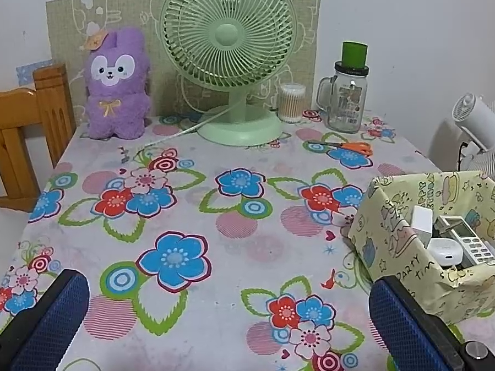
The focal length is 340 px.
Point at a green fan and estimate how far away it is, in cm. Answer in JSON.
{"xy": [227, 28], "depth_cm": 46.7}
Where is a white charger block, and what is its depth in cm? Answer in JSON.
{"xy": [423, 217], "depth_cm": 32.4}
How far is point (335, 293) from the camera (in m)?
0.334
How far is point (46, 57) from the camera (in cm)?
63.2
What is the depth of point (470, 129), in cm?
71.8
